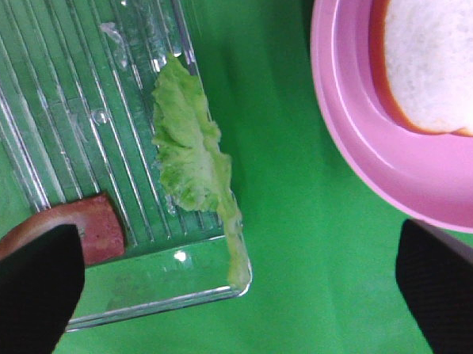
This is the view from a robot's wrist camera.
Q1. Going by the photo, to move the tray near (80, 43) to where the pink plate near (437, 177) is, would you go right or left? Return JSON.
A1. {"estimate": "right"}

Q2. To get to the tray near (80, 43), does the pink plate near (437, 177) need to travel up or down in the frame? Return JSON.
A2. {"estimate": "up"}

